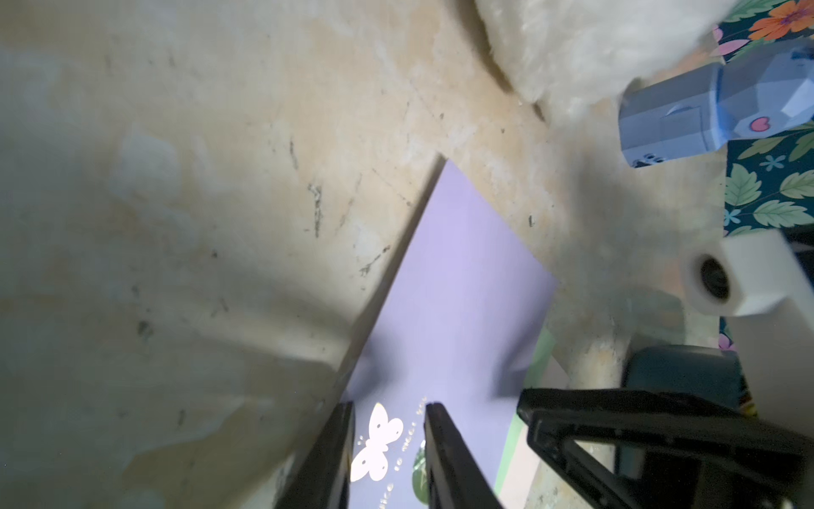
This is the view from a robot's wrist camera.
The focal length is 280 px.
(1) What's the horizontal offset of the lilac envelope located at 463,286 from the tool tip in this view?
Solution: 3.3 cm to the right.
